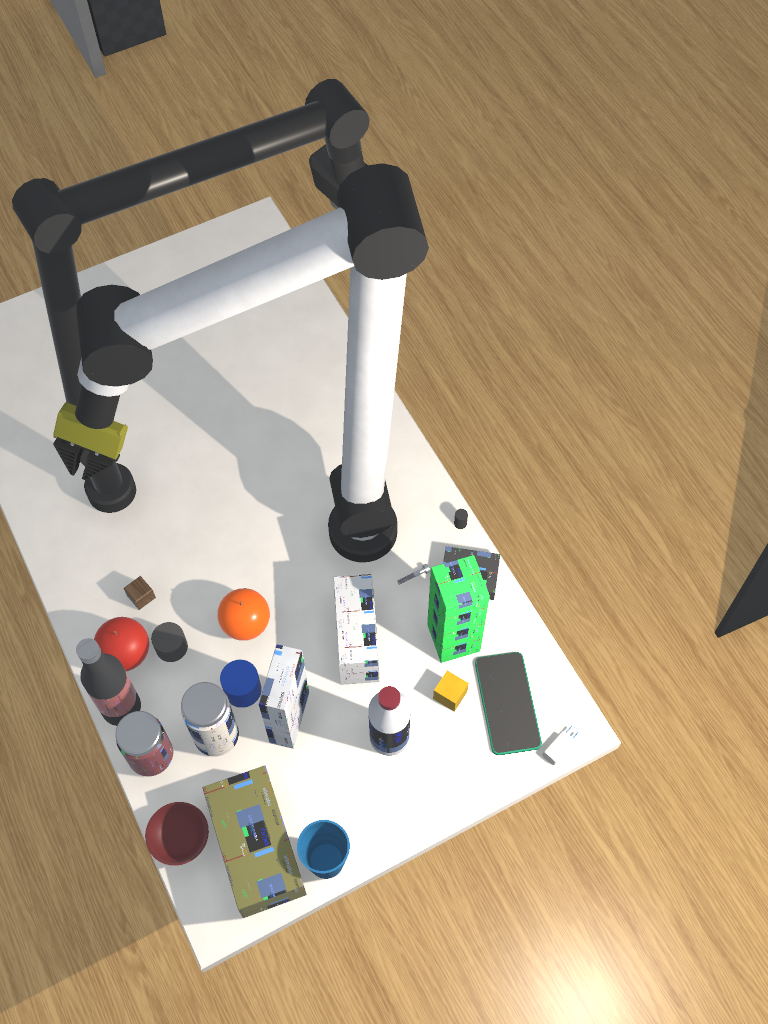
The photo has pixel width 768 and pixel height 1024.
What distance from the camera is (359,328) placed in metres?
1.458

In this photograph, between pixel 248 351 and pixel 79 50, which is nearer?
pixel 248 351

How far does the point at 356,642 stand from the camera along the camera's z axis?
1785mm

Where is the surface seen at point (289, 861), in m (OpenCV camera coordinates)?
(-0.128, 0.474, 1.658)

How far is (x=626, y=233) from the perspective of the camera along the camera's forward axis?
3053 mm

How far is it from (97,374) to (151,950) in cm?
124.5

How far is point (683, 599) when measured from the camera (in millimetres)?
2579

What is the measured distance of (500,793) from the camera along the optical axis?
1765 millimetres

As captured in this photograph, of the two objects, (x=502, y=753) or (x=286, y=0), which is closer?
(x=502, y=753)

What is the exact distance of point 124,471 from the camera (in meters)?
1.984

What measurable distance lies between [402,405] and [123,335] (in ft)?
2.369

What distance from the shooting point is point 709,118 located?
3239 millimetres

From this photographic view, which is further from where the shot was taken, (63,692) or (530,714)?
(63,692)

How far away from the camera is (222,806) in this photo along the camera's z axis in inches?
66.69

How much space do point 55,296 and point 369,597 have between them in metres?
0.623

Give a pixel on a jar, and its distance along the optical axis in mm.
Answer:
[209,719], 1671 mm

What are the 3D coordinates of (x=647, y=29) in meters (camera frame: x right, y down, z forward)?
(0.733, -1.342, 3.401)

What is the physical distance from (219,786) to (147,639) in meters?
0.261
